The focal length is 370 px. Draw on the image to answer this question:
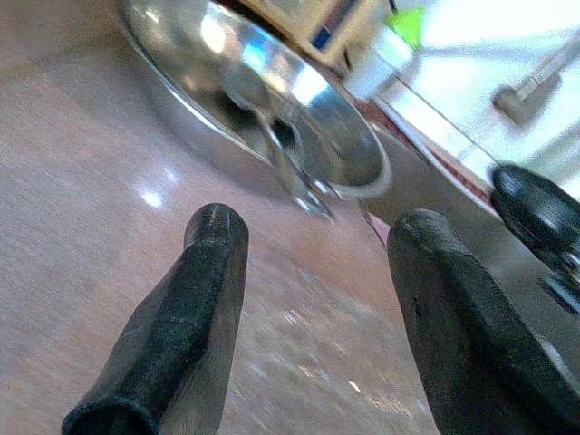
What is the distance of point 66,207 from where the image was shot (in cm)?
12.2

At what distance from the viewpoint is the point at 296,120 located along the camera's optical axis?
27.0cm

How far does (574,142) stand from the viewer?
51.7cm

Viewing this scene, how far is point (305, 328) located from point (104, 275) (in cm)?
7.9

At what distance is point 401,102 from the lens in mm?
543

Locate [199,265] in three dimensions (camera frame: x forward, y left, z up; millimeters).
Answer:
(71, 18, -9)

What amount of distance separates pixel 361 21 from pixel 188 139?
0.27m

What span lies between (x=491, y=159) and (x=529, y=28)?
191mm

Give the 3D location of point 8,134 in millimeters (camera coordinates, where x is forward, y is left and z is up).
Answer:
(126, 99, 29)

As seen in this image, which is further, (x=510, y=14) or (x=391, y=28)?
(x=510, y=14)

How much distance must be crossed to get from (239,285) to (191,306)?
1.15 inches

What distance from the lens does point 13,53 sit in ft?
0.50

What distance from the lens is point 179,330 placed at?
0.06 metres

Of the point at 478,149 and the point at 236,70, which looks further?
the point at 478,149

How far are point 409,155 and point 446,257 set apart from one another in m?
0.45

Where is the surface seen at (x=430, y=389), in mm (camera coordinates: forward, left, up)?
(72, -28, -34)

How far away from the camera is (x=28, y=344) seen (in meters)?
0.09

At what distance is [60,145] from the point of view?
5.36 inches

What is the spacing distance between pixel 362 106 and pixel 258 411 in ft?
1.31

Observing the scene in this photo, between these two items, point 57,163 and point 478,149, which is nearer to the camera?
point 57,163

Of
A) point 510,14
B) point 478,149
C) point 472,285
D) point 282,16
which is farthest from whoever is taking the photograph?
point 478,149

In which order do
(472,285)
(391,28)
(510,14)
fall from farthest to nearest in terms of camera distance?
(510,14)
(391,28)
(472,285)

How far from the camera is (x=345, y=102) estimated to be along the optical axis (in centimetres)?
27.5
